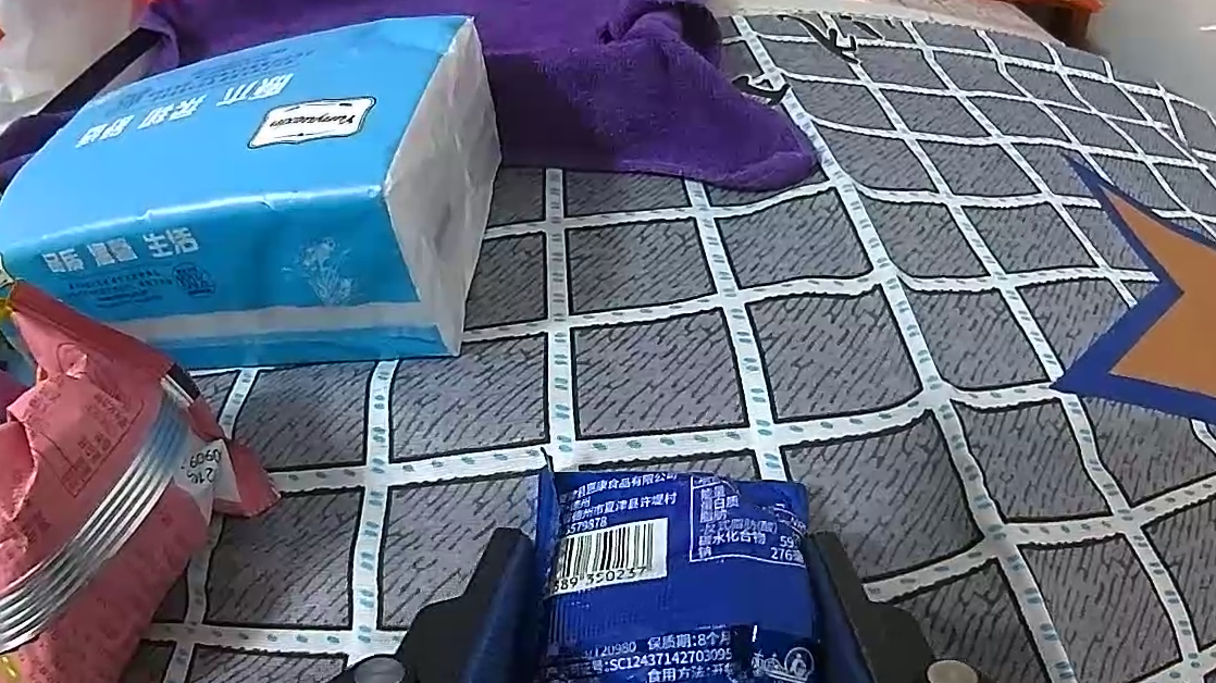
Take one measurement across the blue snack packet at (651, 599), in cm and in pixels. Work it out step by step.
Physical size ≈ 4.2 cm
Opposite edges: (544, 596), (814, 605)
Apparent size = √((814 - 544)² + (605 - 596)²) = 270 px
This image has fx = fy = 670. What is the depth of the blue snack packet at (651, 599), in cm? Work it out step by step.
Distance = focal length · physical size / apparent size = 670 · 4.2 / 270 = 10.4 cm
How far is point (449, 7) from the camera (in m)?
0.301
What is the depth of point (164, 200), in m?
0.110
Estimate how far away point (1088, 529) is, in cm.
11.9
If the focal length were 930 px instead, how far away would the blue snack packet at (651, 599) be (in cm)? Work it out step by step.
Distance = focal length · physical size / apparent size = 930 · 4.2 / 270 = 14.5 cm
